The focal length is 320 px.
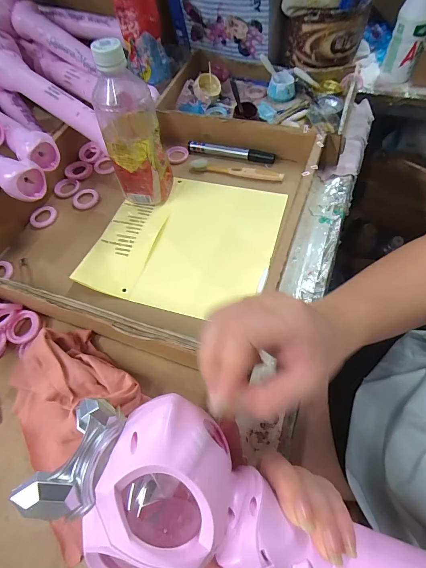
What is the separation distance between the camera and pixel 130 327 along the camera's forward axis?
0.302 meters

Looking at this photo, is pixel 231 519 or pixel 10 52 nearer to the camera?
pixel 231 519

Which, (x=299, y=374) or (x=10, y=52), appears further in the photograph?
(x=10, y=52)

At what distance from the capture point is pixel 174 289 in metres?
0.374

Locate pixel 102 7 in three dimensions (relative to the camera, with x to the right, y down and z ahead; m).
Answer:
(-0.204, -0.511, 0.591)

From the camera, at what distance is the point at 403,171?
0.757 m

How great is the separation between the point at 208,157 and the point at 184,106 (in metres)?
0.119

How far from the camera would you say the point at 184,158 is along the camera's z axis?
492 millimetres

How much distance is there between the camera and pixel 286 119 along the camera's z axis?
51.9cm

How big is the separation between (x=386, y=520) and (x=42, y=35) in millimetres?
783

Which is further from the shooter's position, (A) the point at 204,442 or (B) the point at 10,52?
(B) the point at 10,52

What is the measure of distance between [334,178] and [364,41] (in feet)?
1.180

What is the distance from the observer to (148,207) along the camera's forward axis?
0.442 m

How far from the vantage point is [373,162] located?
79.9 cm

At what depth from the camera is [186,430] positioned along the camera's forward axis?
0.169m

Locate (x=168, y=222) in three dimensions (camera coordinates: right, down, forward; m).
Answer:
(-0.058, -0.081, 0.422)

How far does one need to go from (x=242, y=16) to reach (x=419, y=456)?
62.4 cm

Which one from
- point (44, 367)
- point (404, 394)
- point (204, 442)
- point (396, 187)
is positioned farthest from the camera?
point (396, 187)

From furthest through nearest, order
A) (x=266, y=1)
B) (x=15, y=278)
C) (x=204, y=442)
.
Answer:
(x=266, y=1) > (x=15, y=278) > (x=204, y=442)

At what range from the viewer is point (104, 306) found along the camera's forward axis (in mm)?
377

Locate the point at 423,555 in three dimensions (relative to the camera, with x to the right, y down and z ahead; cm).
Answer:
(13.4, 17.3, 20.4)

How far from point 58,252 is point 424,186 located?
2.599ft

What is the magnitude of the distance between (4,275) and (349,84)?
576 mm
